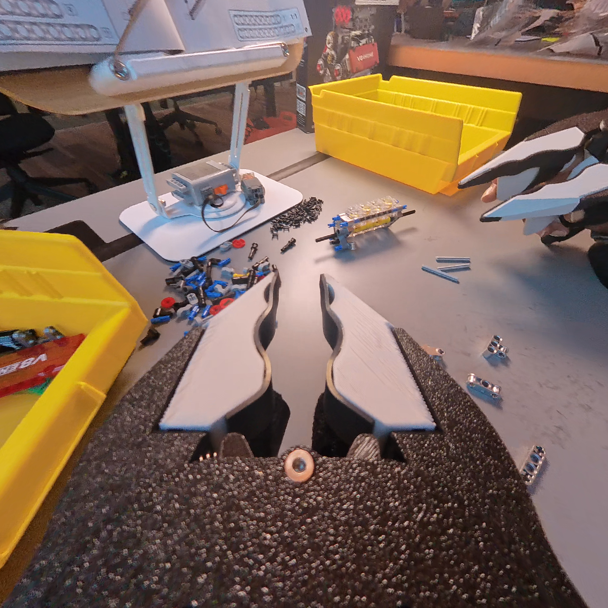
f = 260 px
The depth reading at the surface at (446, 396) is 7.1cm.
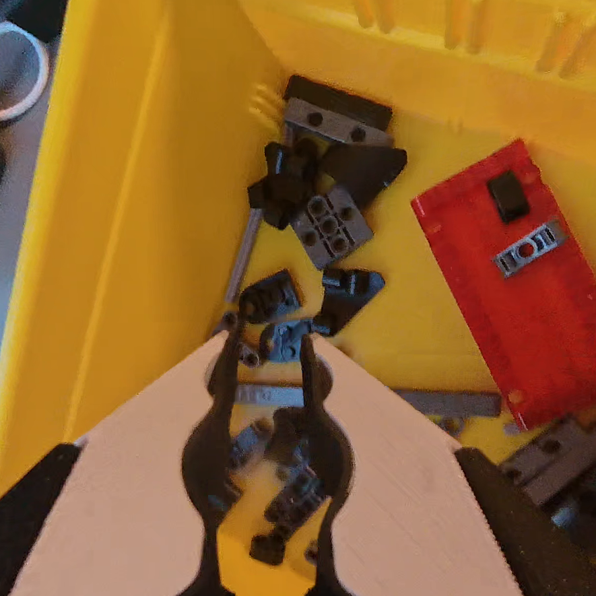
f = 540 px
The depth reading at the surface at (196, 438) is 9.4cm.
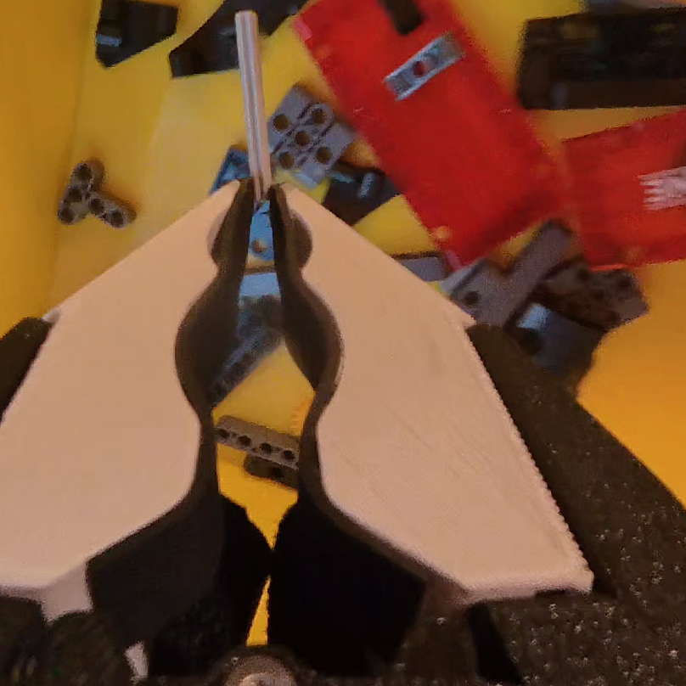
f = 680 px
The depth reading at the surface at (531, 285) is 21.2cm.
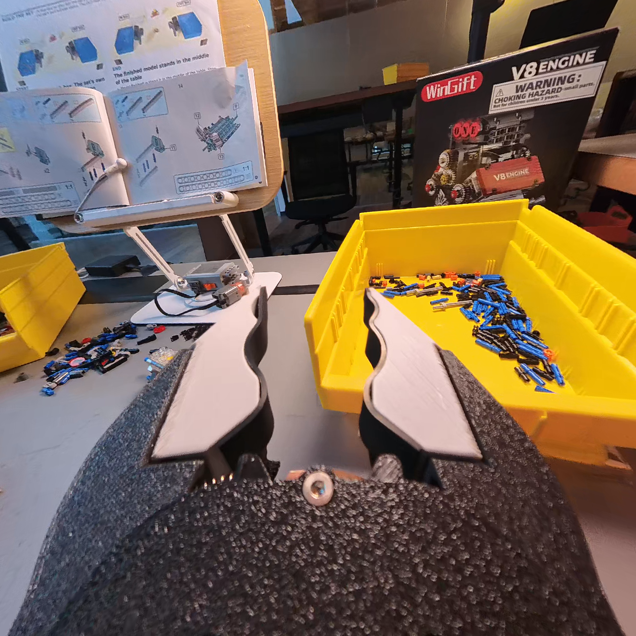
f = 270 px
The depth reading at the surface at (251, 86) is 29.6cm.
